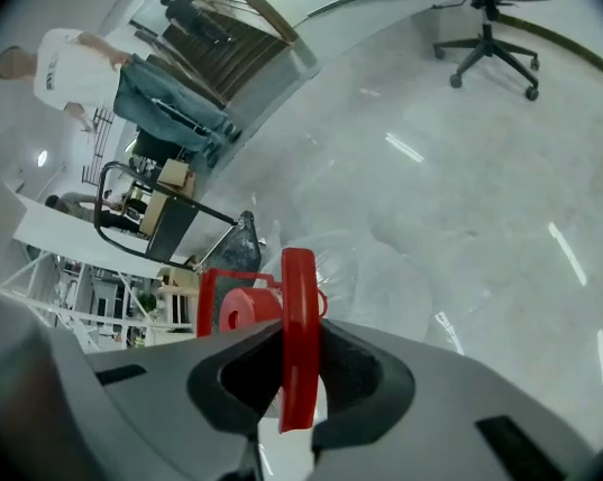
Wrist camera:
What is the depth value of point (392,93)? (Unit: cm) Just the number.
Answer:
67.6
For this image, determine the depth of point (378,247). (Unit: cm) Just the number.
Answer:
60.9
I want to know how far point (437,260) is from the camera. (Unit: cm) Just the number.
Answer:
47.2
Along the viewing direction, how far away is point (375,218)? (Unit: cm) Just the number.
Answer:
63.8
Kindly provide the distance between point (413,234) and point (375,218). (Unit: cm) Just the number.
Answer:
16.2
Using depth, how far is point (392,93) from point (437,260)? (Unit: cm) Just the number.
Answer:
89.5
Along the viewing direction, how far away is point (413,234)? (Unit: cm) Just the number.
Answer:
53.8
Could you check which is nearer to the camera, point (157,224) or point (348,120)?
Answer:
point (157,224)
